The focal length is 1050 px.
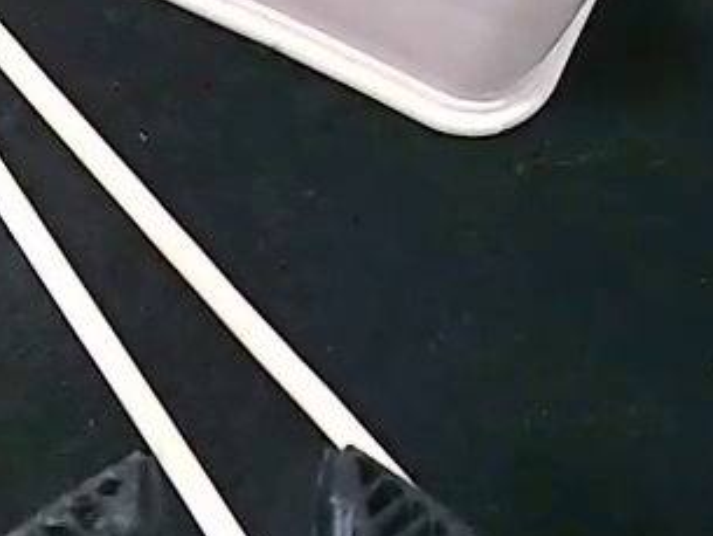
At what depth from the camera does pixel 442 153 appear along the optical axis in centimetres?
21.0

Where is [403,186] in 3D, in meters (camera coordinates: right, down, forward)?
(0.009, -0.016, 0.207)

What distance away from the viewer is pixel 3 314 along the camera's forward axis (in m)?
0.188

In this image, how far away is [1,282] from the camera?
19.0 centimetres

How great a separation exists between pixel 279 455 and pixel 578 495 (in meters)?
0.055

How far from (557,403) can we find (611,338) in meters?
0.017

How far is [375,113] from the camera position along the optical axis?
0.211 meters

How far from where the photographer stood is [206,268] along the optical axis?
0.643 feet

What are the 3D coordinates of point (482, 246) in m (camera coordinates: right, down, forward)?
(0.024, -0.004, 0.205)

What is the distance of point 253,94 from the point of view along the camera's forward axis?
209 millimetres

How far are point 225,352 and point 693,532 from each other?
0.090 metres

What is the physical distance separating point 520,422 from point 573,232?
39 mm

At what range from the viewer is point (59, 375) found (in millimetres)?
186

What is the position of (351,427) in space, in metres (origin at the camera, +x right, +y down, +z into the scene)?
(-0.001, 0.029, 0.189)

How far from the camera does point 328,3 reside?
7.83 inches

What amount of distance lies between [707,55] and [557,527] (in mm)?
102

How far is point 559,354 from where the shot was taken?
20.0cm

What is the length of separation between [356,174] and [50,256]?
60 mm
